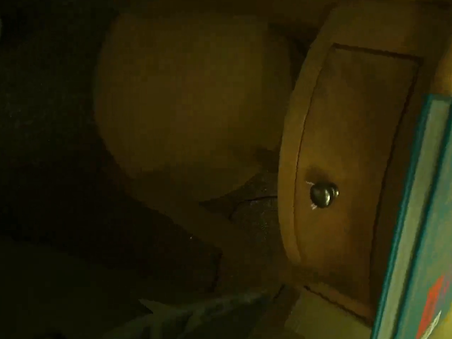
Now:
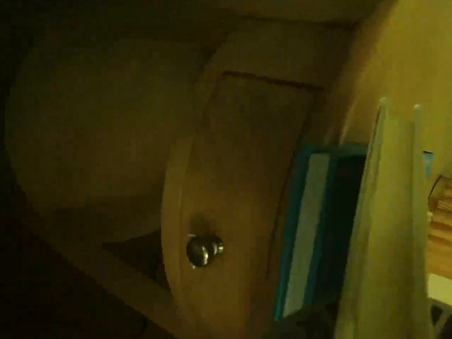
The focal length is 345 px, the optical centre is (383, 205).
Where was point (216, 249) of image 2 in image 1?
[334, 193]
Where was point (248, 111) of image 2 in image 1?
[357, 79]
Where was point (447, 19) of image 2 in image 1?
out of view
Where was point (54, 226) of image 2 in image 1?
[146, 185]
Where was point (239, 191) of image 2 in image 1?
[351, 146]
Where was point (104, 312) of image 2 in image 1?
[183, 266]
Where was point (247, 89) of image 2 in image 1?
[355, 60]
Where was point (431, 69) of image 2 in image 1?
out of view
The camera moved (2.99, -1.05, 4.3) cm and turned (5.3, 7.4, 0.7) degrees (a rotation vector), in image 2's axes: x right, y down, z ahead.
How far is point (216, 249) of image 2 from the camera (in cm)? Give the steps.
Match in image 1: (334, 193)
Lens distortion: too large to triangulate
Depth by eye: about 19.9 cm
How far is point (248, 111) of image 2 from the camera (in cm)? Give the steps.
Match in image 1: (357, 79)
Lens distortion: small
Without the rotation = (357, 79) rotated by (-5.3, -7.4, -0.7) degrees = (312, 113)
Parallax in x = 312 - 248 = 64 px
Pixels from centre = 312 - 383 = -71 px
Depth = (focal length * move right - pixels from centre * move ahead) / parallax = (345 * 2.99 - (-71) * 4.3) / 64 = (1031.55 - (-305.3)) / 64 = 1336.85 / 64 = 20.9 cm
